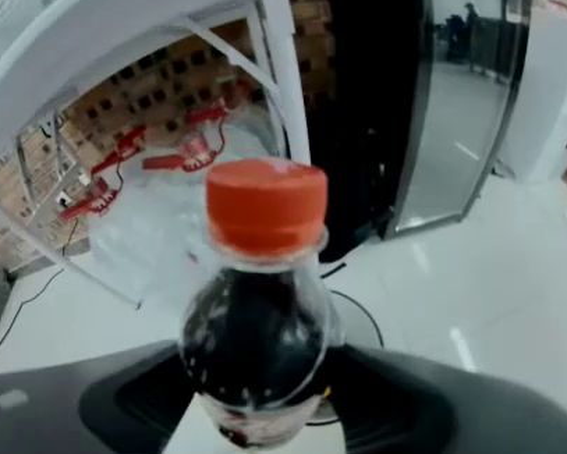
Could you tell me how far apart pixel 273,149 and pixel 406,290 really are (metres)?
approximately 0.61 metres
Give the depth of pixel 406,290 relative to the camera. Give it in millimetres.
approximately 602 millimetres
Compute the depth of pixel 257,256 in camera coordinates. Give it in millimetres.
approximately 59 millimetres
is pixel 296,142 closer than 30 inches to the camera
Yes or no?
yes
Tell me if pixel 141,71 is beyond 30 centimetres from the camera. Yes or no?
yes
